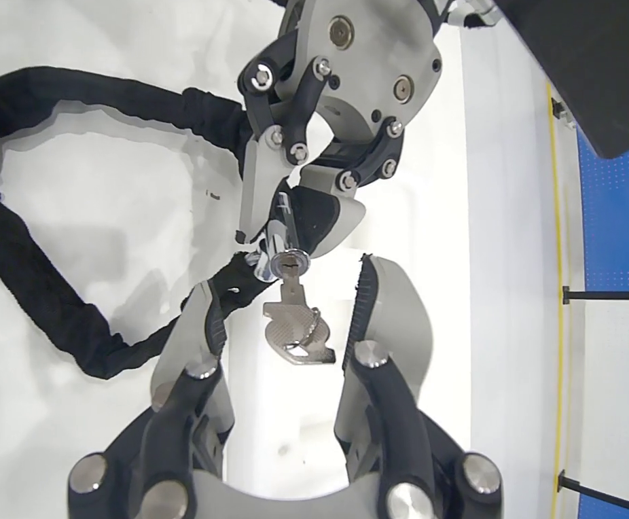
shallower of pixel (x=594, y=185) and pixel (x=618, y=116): Pixel (x=618, y=116).
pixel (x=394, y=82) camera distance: 15.5 centimetres.
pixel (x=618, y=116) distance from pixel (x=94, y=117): 26.7 centimetres.
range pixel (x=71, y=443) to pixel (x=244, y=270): 16.4 centimetres.
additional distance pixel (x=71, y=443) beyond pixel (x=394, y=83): 3.3 centimetres.
